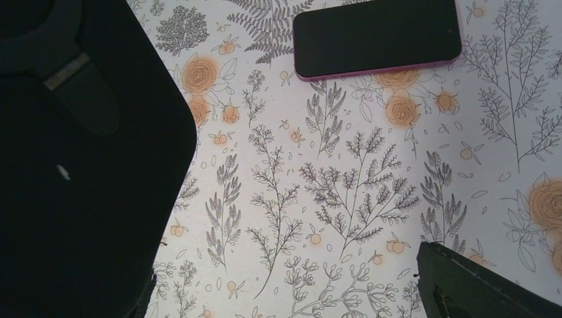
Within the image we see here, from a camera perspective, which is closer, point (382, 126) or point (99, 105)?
point (99, 105)

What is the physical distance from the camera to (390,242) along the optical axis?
9.55 inches

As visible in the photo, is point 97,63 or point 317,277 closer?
point 97,63

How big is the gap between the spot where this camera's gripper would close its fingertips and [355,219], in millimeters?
168

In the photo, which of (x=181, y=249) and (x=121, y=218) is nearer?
(x=121, y=218)

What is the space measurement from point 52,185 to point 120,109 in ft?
0.08

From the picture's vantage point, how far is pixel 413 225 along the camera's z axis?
0.24 meters

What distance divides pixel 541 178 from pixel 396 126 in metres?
0.12

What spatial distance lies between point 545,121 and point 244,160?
0.26 m

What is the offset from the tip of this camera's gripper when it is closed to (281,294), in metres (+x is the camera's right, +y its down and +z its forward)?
(-0.002, 0.085, 0.158)

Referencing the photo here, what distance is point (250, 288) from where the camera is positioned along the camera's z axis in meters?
0.26

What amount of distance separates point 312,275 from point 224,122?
16.7 cm

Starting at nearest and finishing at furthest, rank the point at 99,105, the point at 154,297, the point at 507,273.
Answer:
the point at 99,105, the point at 507,273, the point at 154,297

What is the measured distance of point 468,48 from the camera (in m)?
0.25

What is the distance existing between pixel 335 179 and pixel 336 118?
0.06 meters

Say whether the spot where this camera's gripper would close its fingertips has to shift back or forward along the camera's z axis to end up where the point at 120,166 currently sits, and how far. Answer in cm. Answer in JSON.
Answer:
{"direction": "back", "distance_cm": 3.1}

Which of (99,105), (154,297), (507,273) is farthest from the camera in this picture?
(154,297)

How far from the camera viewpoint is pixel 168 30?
31.4 cm

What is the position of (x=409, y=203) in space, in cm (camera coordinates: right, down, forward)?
(10.9, 3.6, 24.4)

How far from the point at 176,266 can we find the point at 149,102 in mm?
240

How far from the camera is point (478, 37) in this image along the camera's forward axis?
25.3cm

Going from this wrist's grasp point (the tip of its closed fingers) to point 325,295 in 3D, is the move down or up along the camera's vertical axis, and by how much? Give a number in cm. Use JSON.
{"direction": "down", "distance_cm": 8.3}

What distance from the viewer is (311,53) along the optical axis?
0.27 meters

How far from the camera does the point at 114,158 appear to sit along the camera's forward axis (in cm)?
6.3

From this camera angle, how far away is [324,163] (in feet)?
0.86

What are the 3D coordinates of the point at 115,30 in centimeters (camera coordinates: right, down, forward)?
(-4.1, -3.2, 6.9)

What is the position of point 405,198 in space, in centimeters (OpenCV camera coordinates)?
(10.6, 3.2, 24.5)
